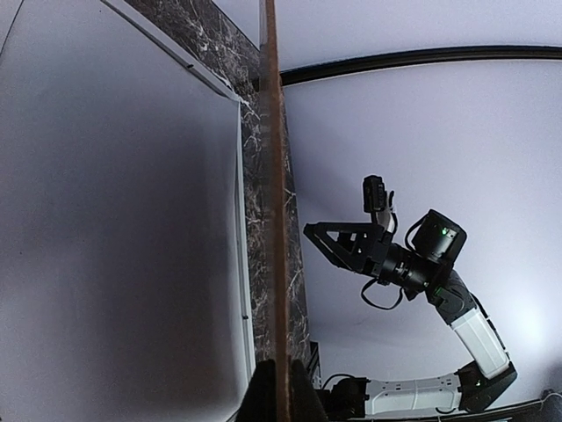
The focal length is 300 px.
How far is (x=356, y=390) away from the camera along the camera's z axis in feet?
1.685

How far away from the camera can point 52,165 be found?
158 mm

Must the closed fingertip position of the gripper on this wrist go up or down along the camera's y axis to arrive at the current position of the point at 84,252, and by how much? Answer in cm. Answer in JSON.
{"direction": "up", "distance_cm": 2.6}

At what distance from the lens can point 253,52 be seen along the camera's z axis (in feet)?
1.713

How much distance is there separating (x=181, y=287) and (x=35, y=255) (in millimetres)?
154

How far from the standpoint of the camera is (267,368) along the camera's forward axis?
8.2 cm

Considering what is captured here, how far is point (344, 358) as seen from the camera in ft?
2.449

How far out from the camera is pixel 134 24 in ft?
0.752

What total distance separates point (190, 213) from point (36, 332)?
198 mm

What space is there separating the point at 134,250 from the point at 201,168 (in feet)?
0.452

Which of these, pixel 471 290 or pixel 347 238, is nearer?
pixel 347 238

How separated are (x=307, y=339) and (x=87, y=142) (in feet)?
2.126

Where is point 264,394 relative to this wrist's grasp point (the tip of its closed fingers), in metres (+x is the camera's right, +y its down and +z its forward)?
(-0.005, -0.006, -0.023)

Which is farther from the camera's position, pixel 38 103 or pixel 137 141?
pixel 137 141

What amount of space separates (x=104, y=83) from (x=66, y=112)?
4.9cm

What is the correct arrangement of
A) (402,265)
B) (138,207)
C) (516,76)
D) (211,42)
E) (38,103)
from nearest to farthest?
(38,103) < (138,207) < (211,42) < (402,265) < (516,76)

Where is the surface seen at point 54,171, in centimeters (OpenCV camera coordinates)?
(-14.2, -2.6, 15.9)

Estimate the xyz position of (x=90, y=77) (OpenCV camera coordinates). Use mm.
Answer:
(-141, -103, 186)

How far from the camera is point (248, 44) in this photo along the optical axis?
49.9cm

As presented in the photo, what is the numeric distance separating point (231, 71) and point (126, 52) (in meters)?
0.227

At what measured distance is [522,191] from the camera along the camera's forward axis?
1.905 ft

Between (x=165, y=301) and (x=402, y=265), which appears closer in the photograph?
(x=165, y=301)

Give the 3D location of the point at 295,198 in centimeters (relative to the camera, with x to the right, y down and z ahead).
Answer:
(5.2, -3.2, 70.9)

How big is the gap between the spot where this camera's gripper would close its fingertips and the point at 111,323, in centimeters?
15.9

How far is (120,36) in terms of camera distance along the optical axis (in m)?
0.213

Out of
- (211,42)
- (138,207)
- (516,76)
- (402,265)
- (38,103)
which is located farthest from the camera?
(516,76)

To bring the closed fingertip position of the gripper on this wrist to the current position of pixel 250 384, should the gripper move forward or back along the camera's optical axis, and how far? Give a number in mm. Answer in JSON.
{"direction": "back", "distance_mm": 19}
